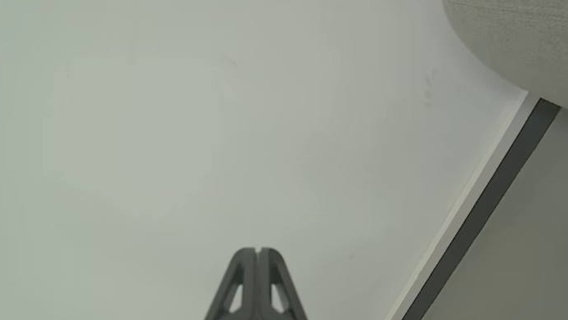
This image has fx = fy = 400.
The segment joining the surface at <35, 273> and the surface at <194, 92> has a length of 312mm.
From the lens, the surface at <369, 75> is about 477mm away.
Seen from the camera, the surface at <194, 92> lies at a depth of 447mm.
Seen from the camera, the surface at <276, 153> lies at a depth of 490mm.
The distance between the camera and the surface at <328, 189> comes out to 522mm.
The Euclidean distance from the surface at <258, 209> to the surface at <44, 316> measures 327mm.
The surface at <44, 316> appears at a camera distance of 509mm.
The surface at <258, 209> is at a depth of 513mm.
